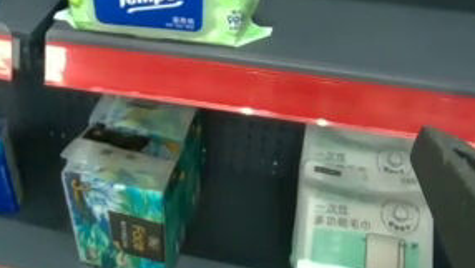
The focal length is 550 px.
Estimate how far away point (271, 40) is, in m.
0.477
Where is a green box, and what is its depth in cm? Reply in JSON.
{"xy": [130, 200], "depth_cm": 64.4}
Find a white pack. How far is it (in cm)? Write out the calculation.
Pixel: (361, 250)
Edge pixels: (294, 232), (433, 246)
Size in the image = √((433 − 294)² + (246 − 232)²) = 140 px
Physical size ≈ 17.5 cm
Depth = focal length × physical size ÷ size in the image = 550 × 17.5 ÷ 140 = 68.8 cm
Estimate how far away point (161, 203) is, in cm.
63.4
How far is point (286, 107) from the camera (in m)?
0.454
